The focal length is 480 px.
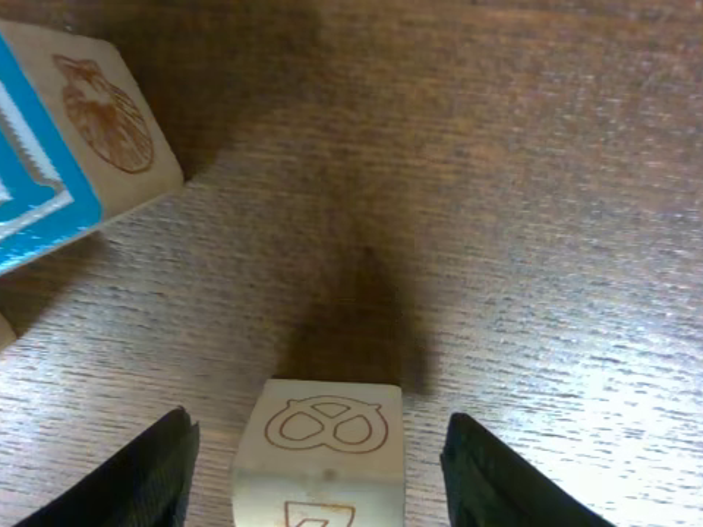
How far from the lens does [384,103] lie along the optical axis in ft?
0.30

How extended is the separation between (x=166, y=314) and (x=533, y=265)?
0.267 feet

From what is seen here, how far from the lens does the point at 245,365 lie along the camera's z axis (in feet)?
0.36

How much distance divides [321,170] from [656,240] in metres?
0.07

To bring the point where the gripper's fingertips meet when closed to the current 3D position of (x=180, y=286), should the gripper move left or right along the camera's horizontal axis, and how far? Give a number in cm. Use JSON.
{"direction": "left", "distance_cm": 3.2}

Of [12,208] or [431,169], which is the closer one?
[12,208]

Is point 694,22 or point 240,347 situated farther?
point 240,347

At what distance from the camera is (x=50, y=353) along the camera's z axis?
0.11 meters

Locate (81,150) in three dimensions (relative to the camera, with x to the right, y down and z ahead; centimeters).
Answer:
(-4.0, -1.7, 6.6)

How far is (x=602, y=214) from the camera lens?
0.312ft

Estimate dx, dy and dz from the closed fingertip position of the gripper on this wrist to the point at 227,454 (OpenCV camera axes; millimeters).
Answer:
(-24, 14, 25)

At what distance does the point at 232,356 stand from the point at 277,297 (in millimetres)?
19

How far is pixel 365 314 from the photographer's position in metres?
0.10

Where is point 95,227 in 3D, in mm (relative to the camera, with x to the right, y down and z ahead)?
(-39, -5, 69)

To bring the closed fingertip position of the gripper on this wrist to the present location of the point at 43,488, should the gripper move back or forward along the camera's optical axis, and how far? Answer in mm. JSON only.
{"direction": "forward", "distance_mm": 34}

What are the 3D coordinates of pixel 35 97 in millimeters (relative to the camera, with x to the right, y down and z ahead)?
(-44, -23, 62)

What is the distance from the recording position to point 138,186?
0.08 m

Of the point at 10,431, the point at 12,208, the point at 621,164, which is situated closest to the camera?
the point at 12,208

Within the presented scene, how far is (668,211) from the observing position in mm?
94

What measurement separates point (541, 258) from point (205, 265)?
0.232ft

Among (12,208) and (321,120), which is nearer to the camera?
(12,208)

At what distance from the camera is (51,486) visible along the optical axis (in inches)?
5.03

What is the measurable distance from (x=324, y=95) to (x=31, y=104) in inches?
1.95

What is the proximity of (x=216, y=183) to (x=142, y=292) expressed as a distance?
0.03 m

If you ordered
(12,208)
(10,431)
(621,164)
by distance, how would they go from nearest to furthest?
1. (12,208)
2. (621,164)
3. (10,431)

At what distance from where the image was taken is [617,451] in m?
0.11

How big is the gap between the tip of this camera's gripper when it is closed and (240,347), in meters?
0.03
